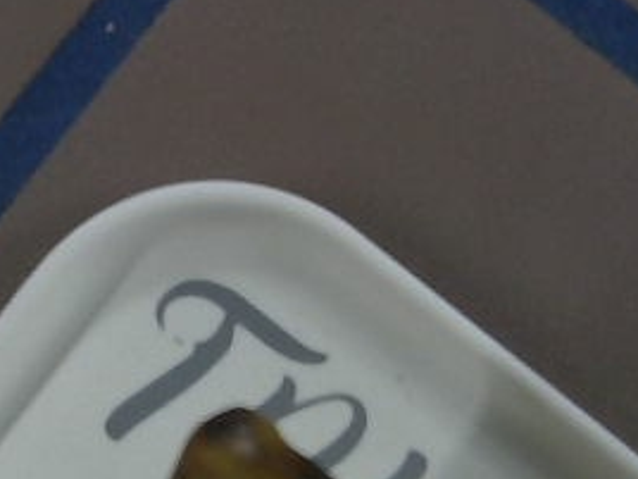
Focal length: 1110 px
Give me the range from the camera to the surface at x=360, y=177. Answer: 18.3 cm
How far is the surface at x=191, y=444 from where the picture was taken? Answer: 17.1 cm
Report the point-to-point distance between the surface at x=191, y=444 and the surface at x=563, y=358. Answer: 6.2 cm
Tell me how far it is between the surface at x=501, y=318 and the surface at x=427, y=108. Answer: 3.6 cm
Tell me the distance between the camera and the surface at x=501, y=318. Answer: 18.4 cm
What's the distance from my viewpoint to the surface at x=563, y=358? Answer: 18.5 cm
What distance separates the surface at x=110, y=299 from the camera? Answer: 17.3 cm
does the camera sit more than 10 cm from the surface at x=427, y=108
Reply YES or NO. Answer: YES
